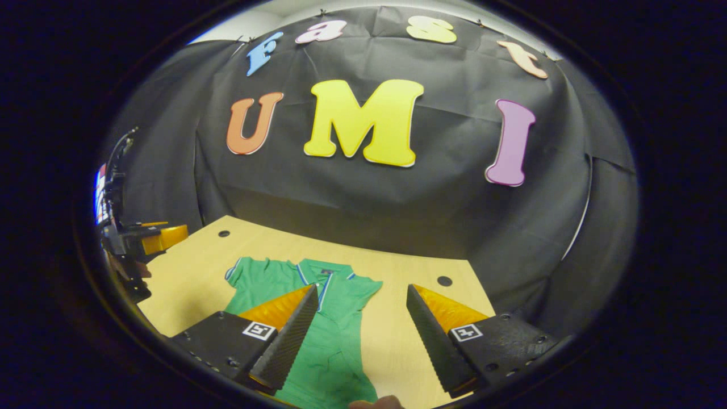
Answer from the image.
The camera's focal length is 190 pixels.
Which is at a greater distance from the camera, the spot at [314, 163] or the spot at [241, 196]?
the spot at [241, 196]
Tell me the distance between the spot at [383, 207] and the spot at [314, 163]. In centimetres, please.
26 centimetres
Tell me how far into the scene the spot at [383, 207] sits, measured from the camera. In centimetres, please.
55 centimetres
